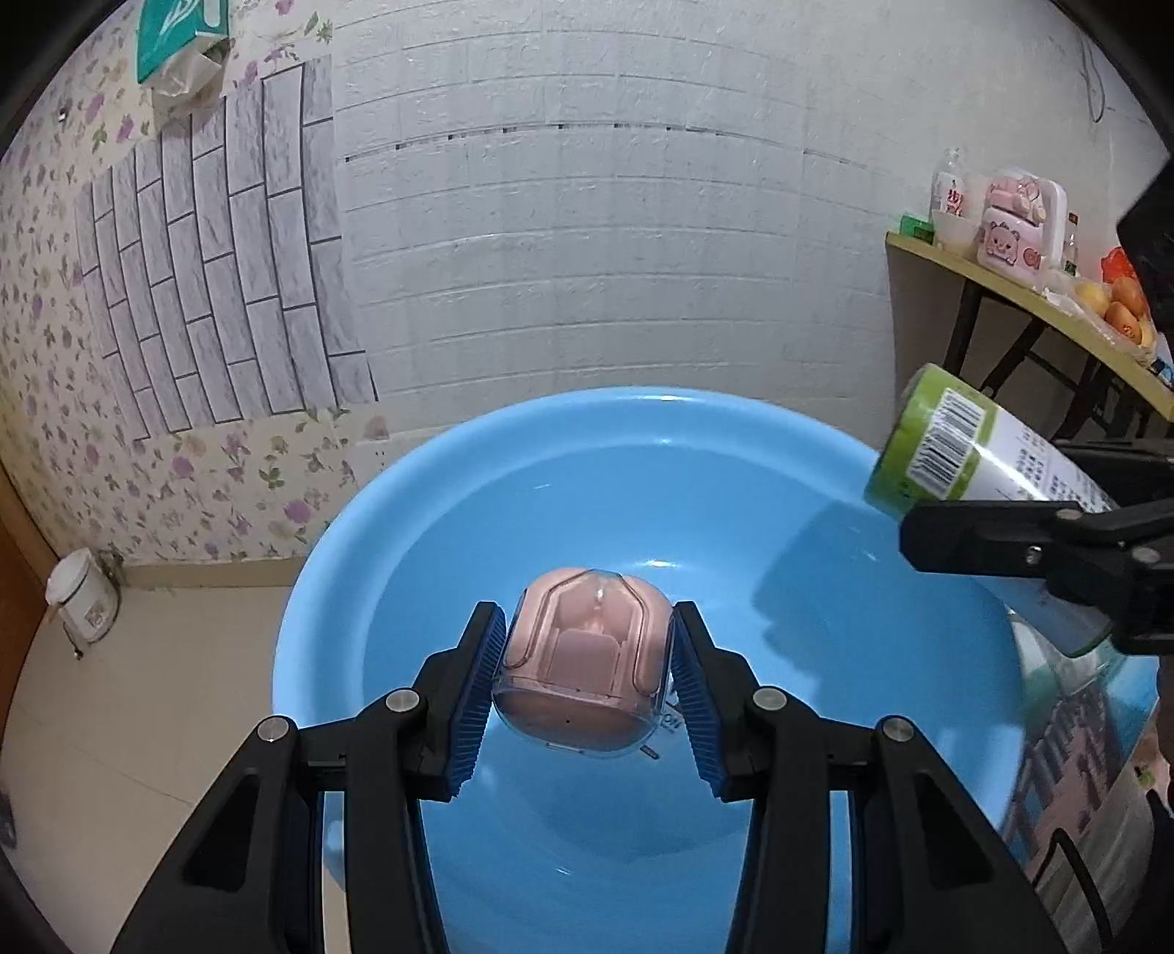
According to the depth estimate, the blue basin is 232 mm from the camera.
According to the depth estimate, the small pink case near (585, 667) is 93 mm from the camera.
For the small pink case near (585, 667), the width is 37 mm.
